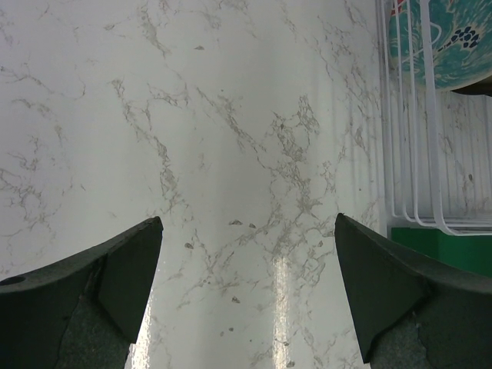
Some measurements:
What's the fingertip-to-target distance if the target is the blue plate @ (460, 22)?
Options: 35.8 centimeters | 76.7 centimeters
35.8 centimeters
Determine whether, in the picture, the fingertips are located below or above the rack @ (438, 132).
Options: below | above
below
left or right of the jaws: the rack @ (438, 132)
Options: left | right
right
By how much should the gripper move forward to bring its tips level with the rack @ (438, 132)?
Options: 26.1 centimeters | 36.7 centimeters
26.1 centimeters
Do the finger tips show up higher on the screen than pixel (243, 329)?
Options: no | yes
yes
